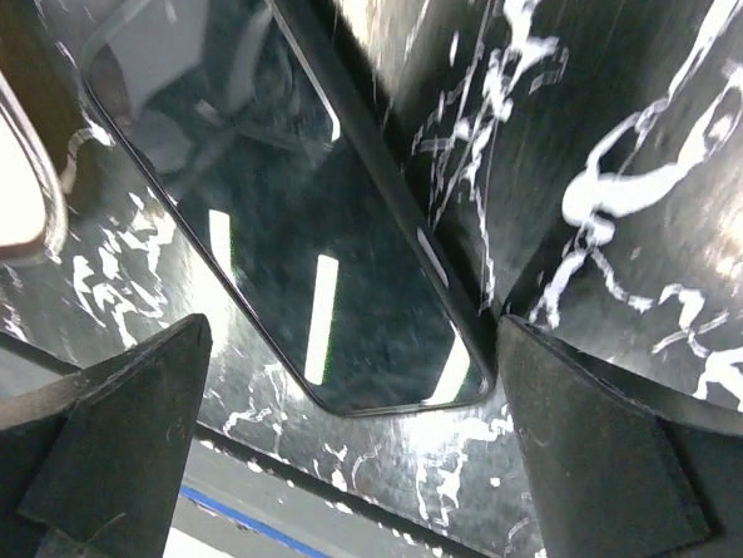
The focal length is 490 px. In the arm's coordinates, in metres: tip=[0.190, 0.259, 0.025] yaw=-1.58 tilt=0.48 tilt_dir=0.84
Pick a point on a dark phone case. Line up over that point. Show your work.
Dark phone case: at (301, 28)
Going straight down, the gripper lands at: (360, 313)
Error right in the picture ≈ -0.013 m
Error up in the picture ≈ 0.081 m
Picture right, in the arm's axes = (cos(yaw), sin(yaw)) = (cos(-1.58), sin(-1.58)) = (-0.009, -1.000)
Picture up, in the arm's axes = (-sin(yaw), cos(yaw)) = (1.000, -0.009)
Move = error right × picture right + error up × picture up = -0.013 × (-0.009, -1.000) + 0.081 × (1.000, -0.009) = (0.081, 0.012) m
New position = tip + move = (0.190, 0.259) + (0.081, 0.012) = (0.271, 0.271) m
Length of the move = √(0.081² + 0.012²) = 0.082 m
Lined up to begin with (within 0.02 m)? 0.082 ≥ 0.02, so no
